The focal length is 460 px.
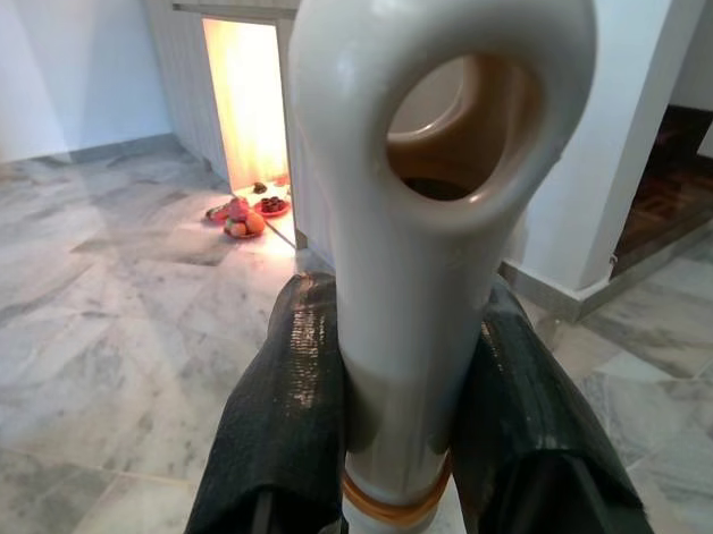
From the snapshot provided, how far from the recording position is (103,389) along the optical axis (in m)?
1.10

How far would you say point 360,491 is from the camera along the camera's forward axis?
0.09 metres

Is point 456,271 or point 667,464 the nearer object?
point 456,271

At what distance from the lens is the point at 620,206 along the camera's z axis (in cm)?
113.0

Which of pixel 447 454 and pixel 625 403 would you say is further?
pixel 625 403

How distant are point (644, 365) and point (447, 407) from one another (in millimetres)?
1301

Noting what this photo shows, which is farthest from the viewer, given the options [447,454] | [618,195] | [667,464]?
[618,195]

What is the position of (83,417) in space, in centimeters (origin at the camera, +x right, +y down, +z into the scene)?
(-61.0, 33.7, 103.4)

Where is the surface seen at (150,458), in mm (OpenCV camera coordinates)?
(-421, 392, 945)

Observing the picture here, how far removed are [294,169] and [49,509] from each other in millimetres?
1032

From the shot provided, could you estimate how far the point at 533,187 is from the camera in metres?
0.06

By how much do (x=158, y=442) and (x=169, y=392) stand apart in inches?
5.33

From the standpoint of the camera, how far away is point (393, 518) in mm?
90

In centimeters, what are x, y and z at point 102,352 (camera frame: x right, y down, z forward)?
(-66.4, 22.2, 121.0)

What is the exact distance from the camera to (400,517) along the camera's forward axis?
90 mm

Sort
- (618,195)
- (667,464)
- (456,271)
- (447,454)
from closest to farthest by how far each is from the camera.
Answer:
1. (456,271)
2. (447,454)
3. (667,464)
4. (618,195)

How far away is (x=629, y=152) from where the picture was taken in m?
1.03

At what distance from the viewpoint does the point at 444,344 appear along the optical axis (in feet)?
0.20

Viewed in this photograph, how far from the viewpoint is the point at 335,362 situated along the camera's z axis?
0.07 metres

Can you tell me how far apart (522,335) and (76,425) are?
46.98 inches

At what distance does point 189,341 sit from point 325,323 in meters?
1.26

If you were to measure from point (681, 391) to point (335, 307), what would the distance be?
1.28 metres

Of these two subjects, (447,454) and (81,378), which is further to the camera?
(81,378)
